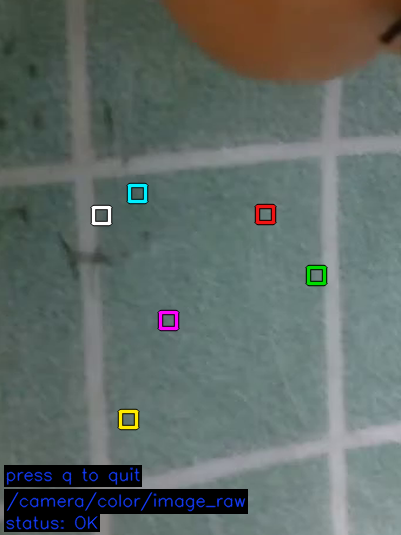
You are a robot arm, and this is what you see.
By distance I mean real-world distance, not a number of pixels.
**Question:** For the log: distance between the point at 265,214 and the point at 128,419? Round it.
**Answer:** about 4 centimetres

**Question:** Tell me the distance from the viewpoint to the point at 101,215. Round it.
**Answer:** about 15 centimetres

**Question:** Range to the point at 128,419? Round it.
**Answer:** about 16 centimetres

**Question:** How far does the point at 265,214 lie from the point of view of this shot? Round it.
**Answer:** about 16 centimetres

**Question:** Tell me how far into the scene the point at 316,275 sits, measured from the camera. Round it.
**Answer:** about 16 centimetres

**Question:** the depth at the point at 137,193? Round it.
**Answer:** about 15 centimetres

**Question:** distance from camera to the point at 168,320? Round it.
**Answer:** about 16 centimetres

